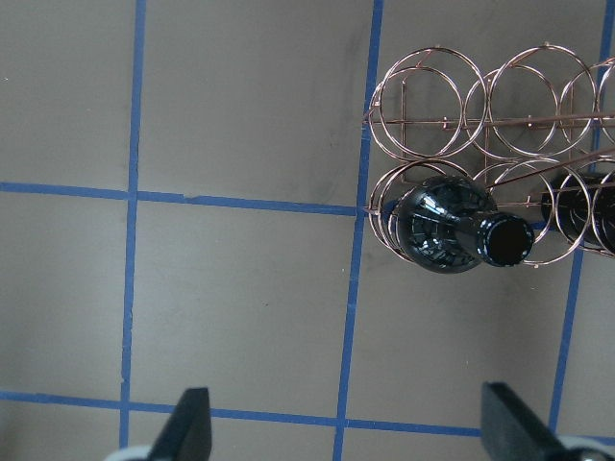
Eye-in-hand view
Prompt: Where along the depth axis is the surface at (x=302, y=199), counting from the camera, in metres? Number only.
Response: 0.475

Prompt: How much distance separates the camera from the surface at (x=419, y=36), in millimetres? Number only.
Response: 456

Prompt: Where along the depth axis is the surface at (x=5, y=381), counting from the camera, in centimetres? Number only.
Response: 50.1

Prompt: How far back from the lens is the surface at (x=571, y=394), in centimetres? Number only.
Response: 49.5

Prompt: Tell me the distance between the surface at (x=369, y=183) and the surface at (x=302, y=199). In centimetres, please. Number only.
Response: 7.4

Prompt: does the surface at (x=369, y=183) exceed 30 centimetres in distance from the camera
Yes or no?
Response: yes

